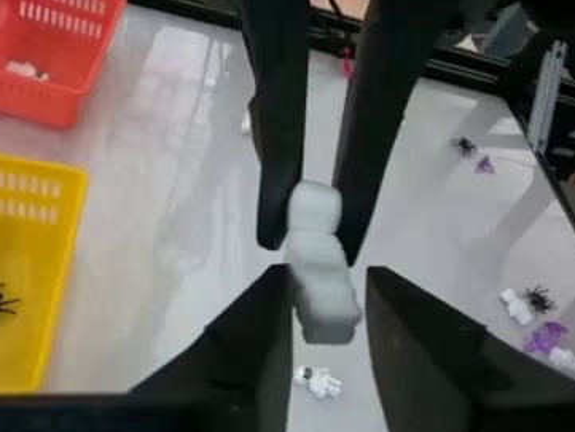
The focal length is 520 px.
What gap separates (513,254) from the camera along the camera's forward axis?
1.796 ft

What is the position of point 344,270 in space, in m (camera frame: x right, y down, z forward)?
(0.012, 0.011, 0.107)

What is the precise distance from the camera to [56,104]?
40.5cm

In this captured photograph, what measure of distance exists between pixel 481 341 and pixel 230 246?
360mm

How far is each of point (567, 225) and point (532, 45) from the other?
257 millimetres

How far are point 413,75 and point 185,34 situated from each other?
51.7 cm

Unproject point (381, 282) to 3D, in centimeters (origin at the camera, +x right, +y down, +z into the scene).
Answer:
(1.7, 1.2, 9.6)

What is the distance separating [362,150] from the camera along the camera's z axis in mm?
110

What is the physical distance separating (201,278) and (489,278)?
290 millimetres

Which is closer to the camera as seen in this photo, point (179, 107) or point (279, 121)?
point (279, 121)

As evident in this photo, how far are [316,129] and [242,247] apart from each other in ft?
0.604

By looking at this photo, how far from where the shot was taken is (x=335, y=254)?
0.358 feet

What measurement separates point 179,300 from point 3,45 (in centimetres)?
29.3

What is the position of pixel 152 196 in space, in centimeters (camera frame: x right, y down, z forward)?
(-11.2, -1.6, 42.6)

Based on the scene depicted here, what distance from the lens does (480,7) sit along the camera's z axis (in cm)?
12.4

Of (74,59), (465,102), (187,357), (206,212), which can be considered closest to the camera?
(187,357)

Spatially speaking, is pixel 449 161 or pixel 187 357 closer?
pixel 187 357

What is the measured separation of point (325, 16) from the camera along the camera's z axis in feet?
2.191

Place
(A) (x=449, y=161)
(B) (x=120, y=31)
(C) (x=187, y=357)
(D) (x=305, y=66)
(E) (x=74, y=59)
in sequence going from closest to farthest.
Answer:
(C) (x=187, y=357) < (D) (x=305, y=66) < (E) (x=74, y=59) < (B) (x=120, y=31) < (A) (x=449, y=161)

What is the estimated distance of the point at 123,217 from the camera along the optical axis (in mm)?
405

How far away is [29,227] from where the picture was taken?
1.197ft

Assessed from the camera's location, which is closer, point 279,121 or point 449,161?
point 279,121

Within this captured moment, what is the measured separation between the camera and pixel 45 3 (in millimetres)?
478
